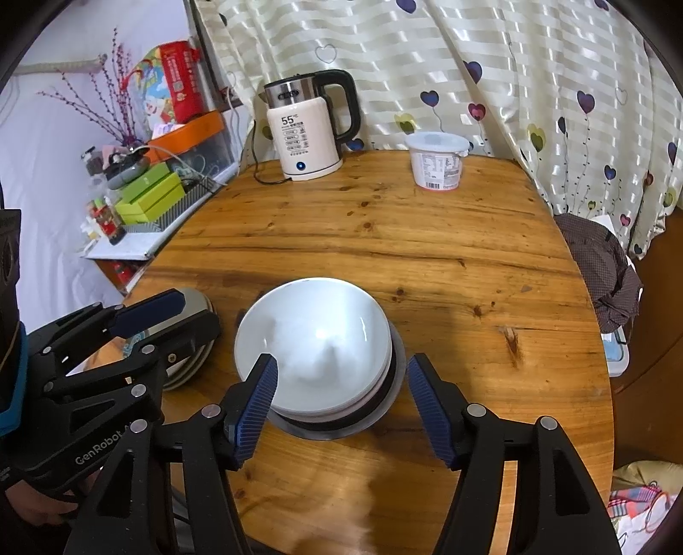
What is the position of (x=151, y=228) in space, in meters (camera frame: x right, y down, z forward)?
(-0.510, -0.166, 0.559)

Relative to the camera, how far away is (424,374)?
97 millimetres

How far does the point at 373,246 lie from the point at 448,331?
159 mm

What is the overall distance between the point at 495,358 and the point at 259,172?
699mm

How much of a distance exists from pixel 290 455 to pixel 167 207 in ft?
2.274

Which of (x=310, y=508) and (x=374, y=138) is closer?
(x=310, y=508)

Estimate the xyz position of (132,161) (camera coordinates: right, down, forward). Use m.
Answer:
(-0.578, -0.355, 0.487)

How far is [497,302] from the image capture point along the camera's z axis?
25.5 cm

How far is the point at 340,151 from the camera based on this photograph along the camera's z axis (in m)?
0.550

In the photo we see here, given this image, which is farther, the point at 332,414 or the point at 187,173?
the point at 187,173

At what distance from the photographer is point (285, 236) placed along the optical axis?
406mm

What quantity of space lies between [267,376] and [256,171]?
0.704 m

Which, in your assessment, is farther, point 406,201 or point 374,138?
point 374,138

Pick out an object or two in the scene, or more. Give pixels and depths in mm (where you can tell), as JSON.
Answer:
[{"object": "metal dish", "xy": [374, 413], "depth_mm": 170}, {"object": "dark cloth", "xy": [602, 265]}]

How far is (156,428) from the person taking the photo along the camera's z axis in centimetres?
6.3

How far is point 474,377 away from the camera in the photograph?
0.208m

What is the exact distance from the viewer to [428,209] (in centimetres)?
39.0

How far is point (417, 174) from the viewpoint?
1.408 feet
